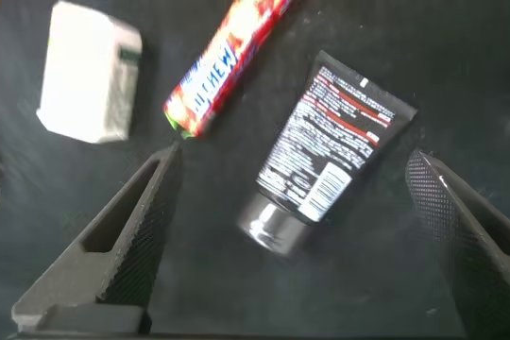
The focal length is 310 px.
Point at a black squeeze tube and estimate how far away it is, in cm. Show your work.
Location: (348, 118)
Edges: (264, 247), (369, 80)
Size in pixels = √((369 − 264)² + (247 − 80)²) = 197 px
Actual size ≈ 12.9 cm
Distance = focal length × actual size ÷ size in pixels = 310 × 12.9 ÷ 197 = 20.3 cm
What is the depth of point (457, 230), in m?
0.09
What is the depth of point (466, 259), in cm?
8.7
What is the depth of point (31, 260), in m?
0.28
